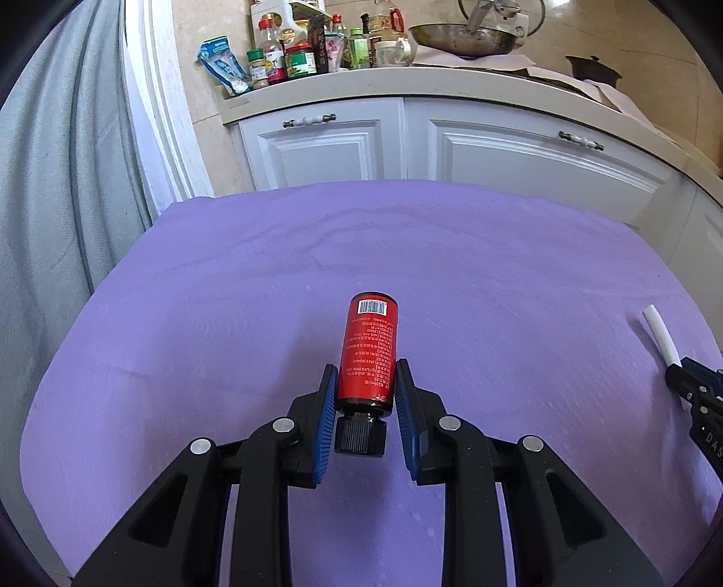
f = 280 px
camera range gap the purple cloth at pixel (226, 316) over the point at (370, 535): 10.3 centimeters
the red bottle at pixel (372, 355) depth from viewpoint: 10.8 centimeters
nearer to lens (the black cap at pixel (360, 436) / the point at (223, 472)): the point at (223, 472)
farther object (the point at (484, 313) | the point at (204, 195)): the point at (204, 195)
viewer distance to the point at (468, 258): 22.1 centimeters
the point at (493, 267) depth value: 21.1 centimeters
the point at (467, 264) distance to camera: 21.6 centimeters
distance between the purple cloth at pixel (226, 316) and the black cap at pixel (360, 436): 15.1 centimeters
